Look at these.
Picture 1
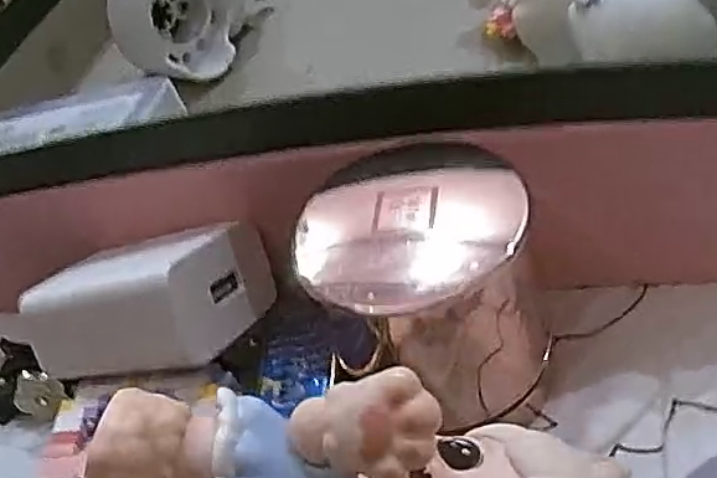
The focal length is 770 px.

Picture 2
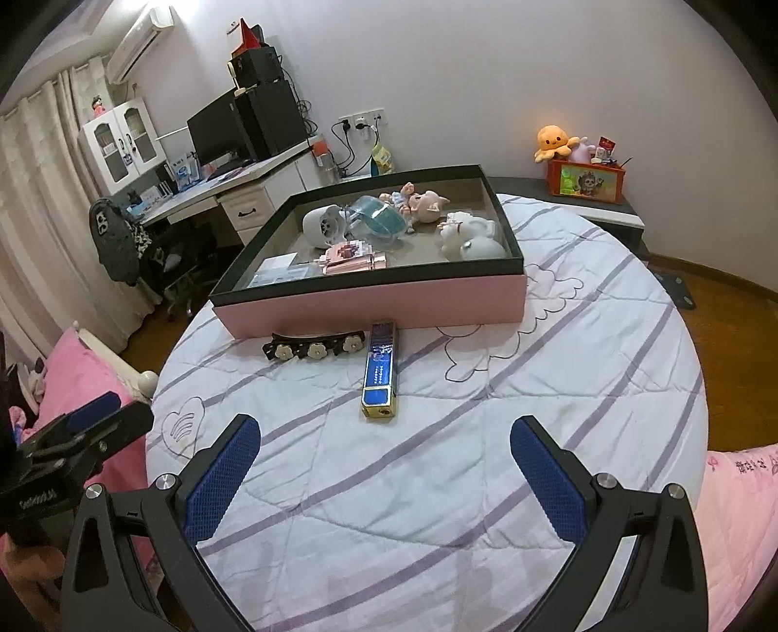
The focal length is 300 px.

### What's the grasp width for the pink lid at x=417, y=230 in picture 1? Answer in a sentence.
It's about 4.4 centimetres across.

